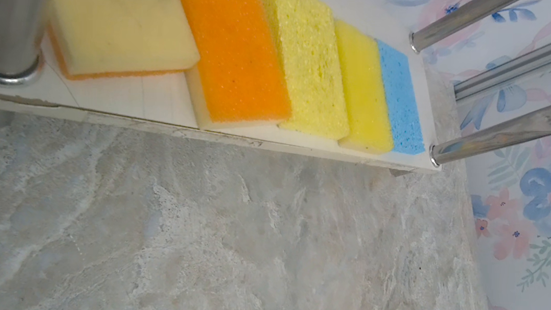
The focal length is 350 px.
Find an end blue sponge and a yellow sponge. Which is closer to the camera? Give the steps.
End blue sponge: pixel (399, 94), depth ≈ 41.4 cm
Yellow sponge: pixel (299, 16), depth ≈ 29.8 cm
Comparison: 29.8 < 41.4
Answer: yellow sponge
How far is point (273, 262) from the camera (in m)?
0.333
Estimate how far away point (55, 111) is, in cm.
17.6
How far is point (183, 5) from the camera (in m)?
0.214
